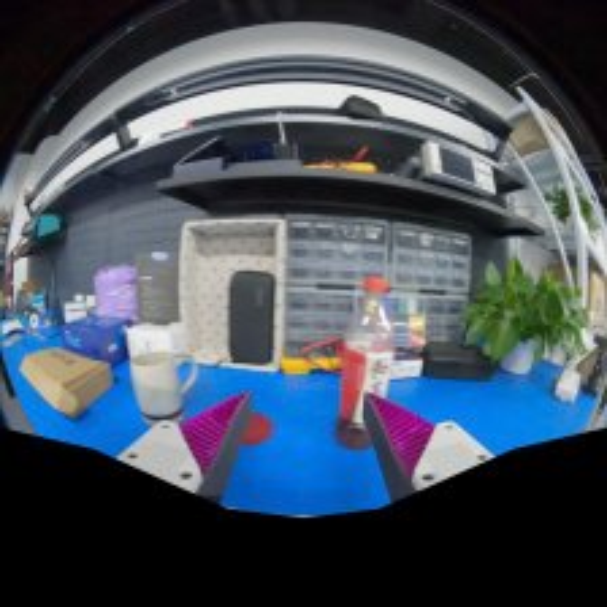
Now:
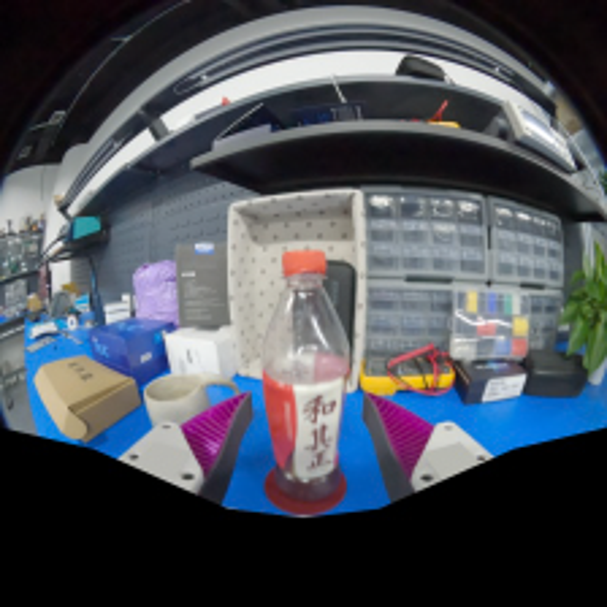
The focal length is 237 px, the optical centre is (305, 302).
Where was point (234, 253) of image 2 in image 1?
[185, 263]
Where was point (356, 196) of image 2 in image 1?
[279, 225]
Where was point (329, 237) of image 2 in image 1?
[257, 252]
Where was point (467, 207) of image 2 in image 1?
[371, 230]
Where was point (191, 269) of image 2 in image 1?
[148, 274]
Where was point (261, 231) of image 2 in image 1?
[206, 246]
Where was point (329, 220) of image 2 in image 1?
[258, 240]
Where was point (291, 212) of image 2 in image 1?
[230, 233]
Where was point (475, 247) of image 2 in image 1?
[376, 262]
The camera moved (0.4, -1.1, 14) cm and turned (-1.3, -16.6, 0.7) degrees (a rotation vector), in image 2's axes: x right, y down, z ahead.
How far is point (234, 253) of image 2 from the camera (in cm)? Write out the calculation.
In image 1: (185, 263)
Lens distortion: too large to triangulate
Estimated depth ≈ 43.0 cm
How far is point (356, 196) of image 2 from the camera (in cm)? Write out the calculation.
In image 1: (279, 225)
Lens distortion: too large to triangulate
Estimated depth ≈ 34.8 cm
